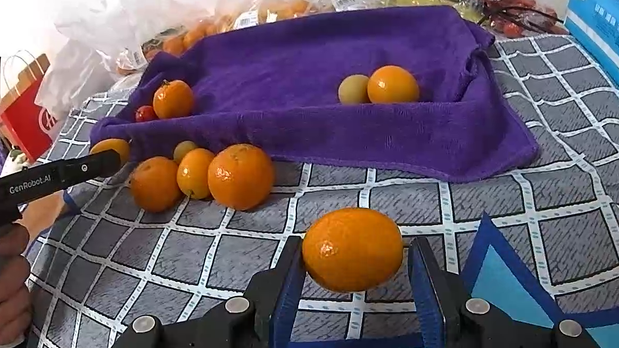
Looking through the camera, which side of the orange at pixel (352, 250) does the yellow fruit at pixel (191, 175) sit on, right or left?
left
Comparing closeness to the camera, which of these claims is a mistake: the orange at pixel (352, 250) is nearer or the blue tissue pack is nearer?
the blue tissue pack is nearer
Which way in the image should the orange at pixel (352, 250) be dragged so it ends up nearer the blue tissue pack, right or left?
right
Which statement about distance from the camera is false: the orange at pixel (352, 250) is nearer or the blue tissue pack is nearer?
the blue tissue pack is nearer
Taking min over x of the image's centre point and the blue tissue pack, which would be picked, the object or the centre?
the centre
